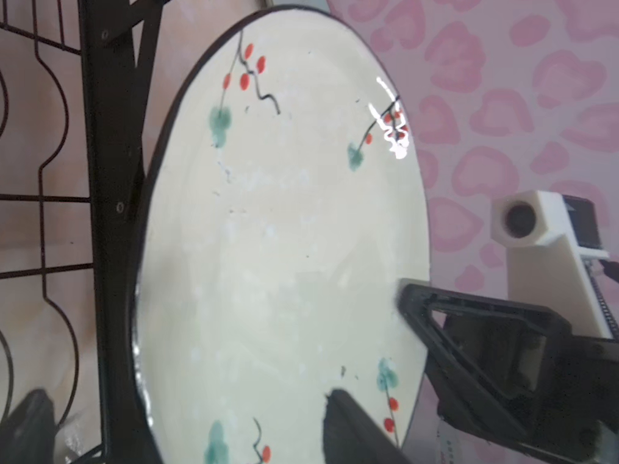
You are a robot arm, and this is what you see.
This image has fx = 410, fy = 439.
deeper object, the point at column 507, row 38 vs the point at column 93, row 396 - The point at column 507, row 38.
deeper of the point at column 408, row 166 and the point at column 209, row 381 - The point at column 408, row 166.
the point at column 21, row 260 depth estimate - 7.6 in.
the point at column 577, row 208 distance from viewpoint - 12.1 in.
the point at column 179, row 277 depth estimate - 4.8 in.
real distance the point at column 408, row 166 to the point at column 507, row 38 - 17.3 in.
